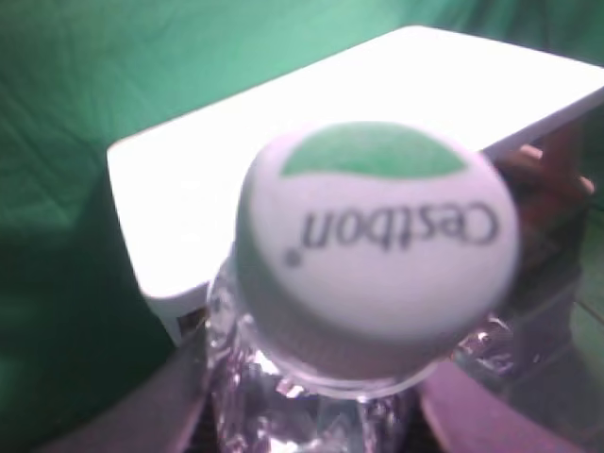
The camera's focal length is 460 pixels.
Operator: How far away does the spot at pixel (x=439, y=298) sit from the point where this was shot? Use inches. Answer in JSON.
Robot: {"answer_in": 2.1}
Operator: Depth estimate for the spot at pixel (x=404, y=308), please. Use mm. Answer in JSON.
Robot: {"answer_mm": 52}
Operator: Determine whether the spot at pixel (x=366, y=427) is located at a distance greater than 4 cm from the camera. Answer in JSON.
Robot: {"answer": true}
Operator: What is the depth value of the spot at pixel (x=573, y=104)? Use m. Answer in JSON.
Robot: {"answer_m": 0.308}
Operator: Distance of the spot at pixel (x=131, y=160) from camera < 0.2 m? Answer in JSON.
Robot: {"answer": false}
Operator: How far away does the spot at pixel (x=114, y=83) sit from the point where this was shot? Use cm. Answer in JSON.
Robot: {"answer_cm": 40.0}
